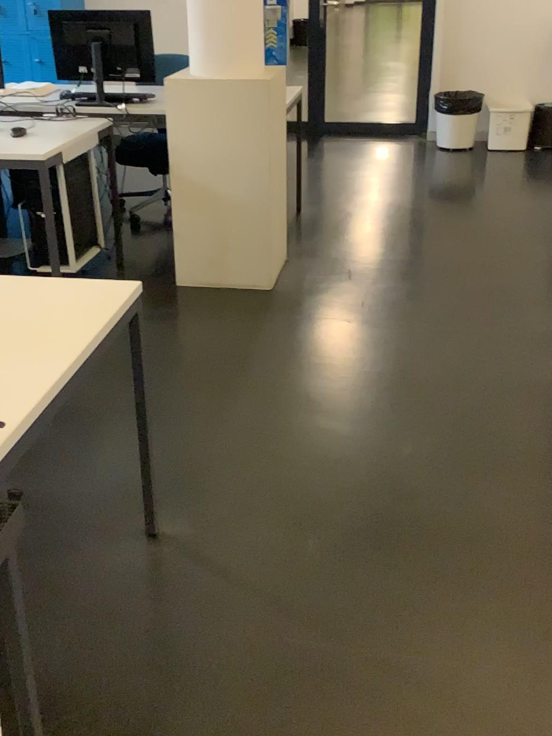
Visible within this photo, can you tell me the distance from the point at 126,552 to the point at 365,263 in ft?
7.90

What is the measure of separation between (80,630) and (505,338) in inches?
83.7

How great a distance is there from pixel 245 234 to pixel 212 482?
1635mm

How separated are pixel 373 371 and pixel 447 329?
0.50 m

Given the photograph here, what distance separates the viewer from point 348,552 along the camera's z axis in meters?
2.34

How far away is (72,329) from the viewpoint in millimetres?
1845

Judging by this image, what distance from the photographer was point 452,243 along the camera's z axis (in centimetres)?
462

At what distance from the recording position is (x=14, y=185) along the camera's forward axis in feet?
14.4

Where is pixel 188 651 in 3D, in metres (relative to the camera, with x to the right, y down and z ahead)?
(-0.20, 0.63, 2.01)

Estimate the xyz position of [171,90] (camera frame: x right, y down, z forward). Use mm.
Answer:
(-459, -1220, 3796)

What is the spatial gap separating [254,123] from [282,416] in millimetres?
1445

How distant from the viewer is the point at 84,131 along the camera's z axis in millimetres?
3924

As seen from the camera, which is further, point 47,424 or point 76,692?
point 47,424

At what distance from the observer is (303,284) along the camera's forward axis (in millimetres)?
4126

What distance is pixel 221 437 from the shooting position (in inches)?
114

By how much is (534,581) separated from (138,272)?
2658mm

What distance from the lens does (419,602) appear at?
7.12ft

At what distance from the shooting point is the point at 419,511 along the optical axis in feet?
8.22

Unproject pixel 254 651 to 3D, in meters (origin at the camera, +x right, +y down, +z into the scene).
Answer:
(-0.05, 0.63, 2.02)
